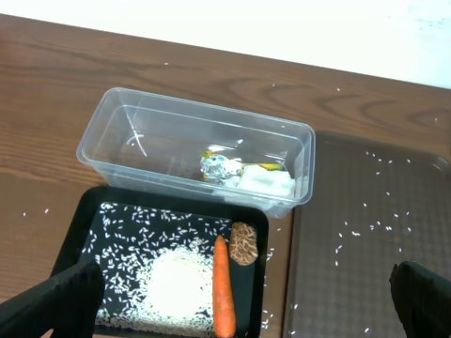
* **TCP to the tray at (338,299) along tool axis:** 24.4 cm
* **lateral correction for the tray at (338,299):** right
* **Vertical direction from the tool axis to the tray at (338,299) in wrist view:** down
